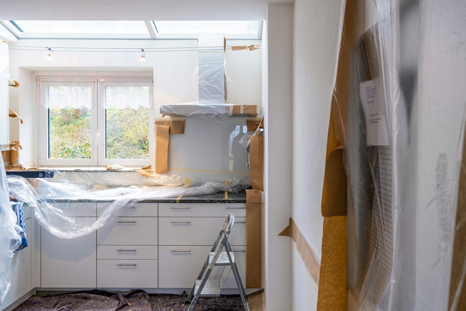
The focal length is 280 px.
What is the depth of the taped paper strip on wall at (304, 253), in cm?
140.2
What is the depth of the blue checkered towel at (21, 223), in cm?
209.0
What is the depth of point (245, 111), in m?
2.504
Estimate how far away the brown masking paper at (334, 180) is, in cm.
77.0
